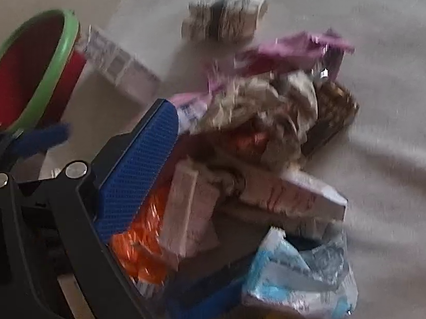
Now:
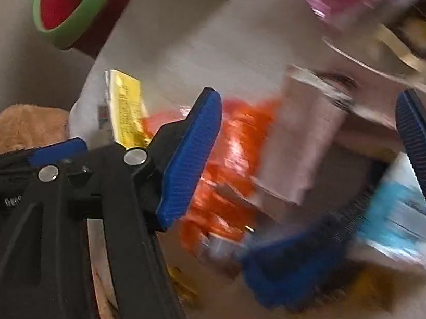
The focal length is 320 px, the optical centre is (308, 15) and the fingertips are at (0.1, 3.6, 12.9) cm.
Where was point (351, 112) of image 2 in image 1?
[238, 198]
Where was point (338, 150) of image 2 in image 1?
[236, 225]
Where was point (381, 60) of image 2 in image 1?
[262, 153]
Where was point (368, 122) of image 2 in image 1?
[249, 205]
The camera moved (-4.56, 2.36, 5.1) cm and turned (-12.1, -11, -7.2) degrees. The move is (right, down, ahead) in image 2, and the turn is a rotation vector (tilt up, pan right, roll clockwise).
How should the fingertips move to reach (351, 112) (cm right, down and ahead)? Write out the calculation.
In image 1: (238, 198)
Lens distortion: too large to triangulate
Depth: about 17.4 cm
Right of the camera: about 2.4 cm
Down from the camera: about 5.5 cm
From the fingertips = (right, down, depth) - fingertips = (2.4, 5.5, 17.4) - (0.1, 3.6, 12.9) = (2.3, 1.9, 4.5) cm
Between the fingers? no
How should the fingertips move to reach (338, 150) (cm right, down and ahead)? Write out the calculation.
In image 1: (236, 225)
Lens distortion: too large to triangulate
Depth: about 18.7 cm
Right of the camera: about 1.9 cm
Down from the camera: about 8.5 cm
From the fingertips = (right, down, depth) - fingertips = (1.9, 8.5, 18.7) - (0.1, 3.6, 12.9) = (1.8, 4.9, 5.8) cm
Between the fingers? no
